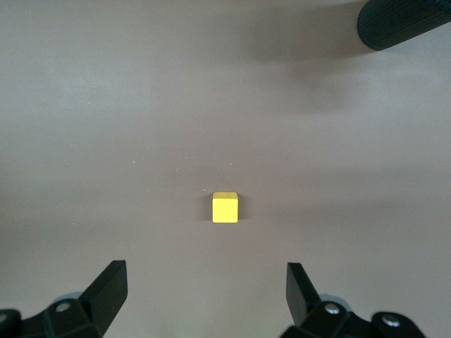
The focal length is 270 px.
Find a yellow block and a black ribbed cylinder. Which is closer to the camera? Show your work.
Yellow block: at (224, 201), depth: about 53.0 cm
Black ribbed cylinder: at (387, 22), depth: about 41.8 cm
Comparison: 41.8 < 53.0
Closer: black ribbed cylinder
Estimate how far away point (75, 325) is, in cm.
9.7
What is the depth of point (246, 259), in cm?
60.8
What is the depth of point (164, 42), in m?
0.518
